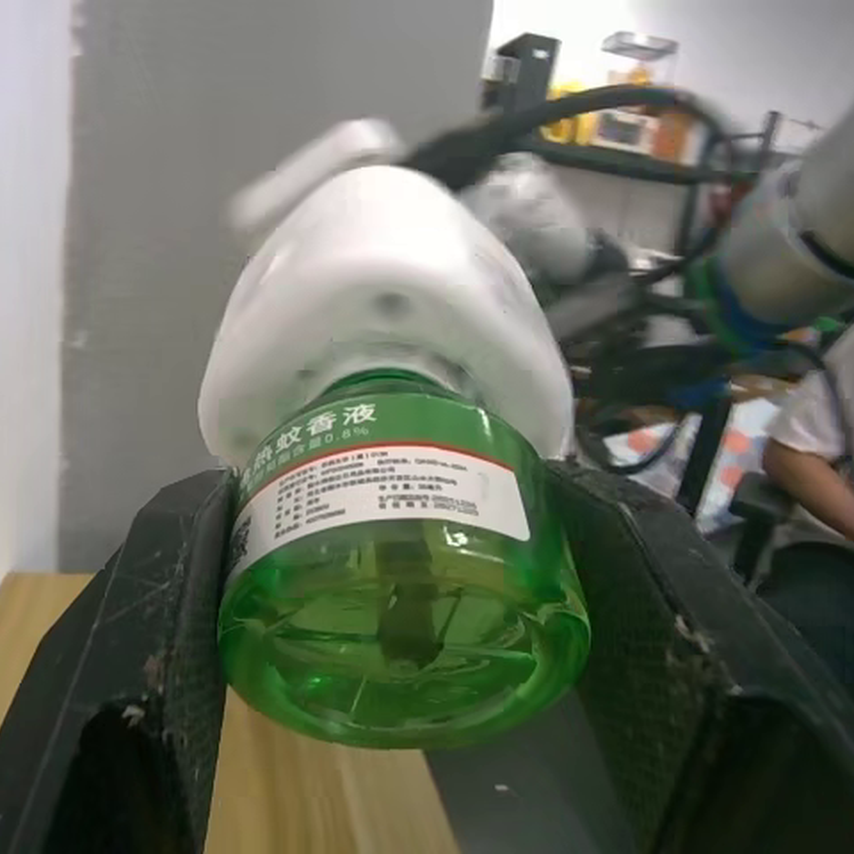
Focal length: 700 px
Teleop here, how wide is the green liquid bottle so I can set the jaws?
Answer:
About 4 centimeters.
